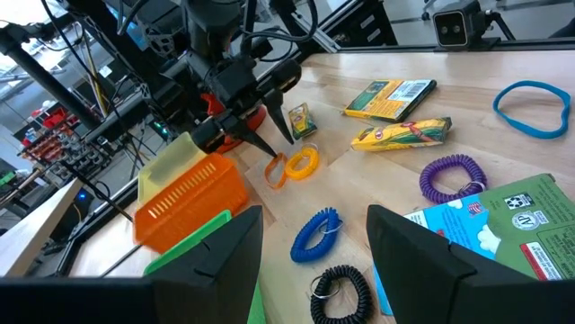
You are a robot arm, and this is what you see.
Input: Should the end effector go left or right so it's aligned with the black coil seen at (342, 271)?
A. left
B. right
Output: B.
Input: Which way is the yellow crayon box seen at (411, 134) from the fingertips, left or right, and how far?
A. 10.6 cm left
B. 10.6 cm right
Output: B.
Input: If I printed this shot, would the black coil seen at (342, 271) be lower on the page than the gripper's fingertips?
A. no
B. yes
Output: B.
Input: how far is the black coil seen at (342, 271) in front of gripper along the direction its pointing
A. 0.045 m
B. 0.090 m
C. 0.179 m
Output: B.
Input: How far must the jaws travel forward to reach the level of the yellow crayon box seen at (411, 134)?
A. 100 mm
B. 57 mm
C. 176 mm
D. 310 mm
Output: C.
